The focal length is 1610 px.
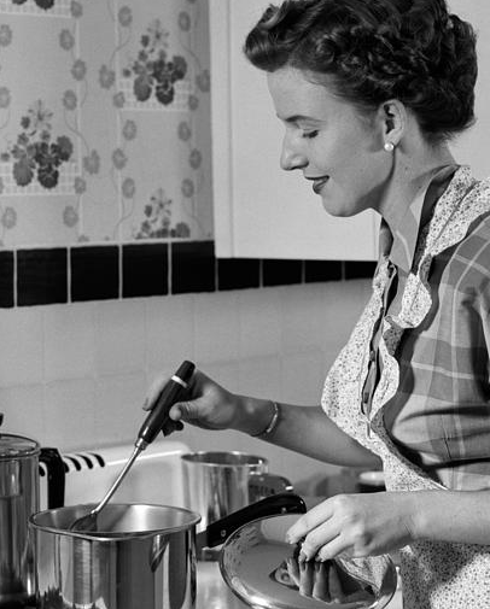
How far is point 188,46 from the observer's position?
2650mm

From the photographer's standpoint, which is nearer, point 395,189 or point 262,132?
point 395,189

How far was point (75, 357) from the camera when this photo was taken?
98.5 inches

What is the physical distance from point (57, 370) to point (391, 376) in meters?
0.81

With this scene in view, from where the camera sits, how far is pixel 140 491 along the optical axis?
2498 millimetres

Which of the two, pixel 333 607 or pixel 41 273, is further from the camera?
pixel 41 273

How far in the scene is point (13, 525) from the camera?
6.72 feet

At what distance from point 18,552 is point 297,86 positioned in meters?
0.70

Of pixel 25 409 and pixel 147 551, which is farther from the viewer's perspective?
pixel 25 409

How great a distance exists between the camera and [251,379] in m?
2.75

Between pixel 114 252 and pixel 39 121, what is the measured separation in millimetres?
243

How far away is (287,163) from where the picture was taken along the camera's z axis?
6.15 ft

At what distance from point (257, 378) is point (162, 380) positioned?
71cm

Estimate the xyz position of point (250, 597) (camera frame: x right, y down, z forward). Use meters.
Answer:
(0.01, 0.34, 1.88)

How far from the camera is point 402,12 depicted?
1.79 m

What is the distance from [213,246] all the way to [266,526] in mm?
802

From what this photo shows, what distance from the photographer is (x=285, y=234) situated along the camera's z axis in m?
2.56

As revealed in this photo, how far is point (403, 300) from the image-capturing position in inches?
71.3

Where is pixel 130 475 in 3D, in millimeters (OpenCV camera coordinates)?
(-177, 265, 2486)

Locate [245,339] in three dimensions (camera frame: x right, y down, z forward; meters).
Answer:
(0.00, 0.06, 2.74)

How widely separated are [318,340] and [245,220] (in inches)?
13.7
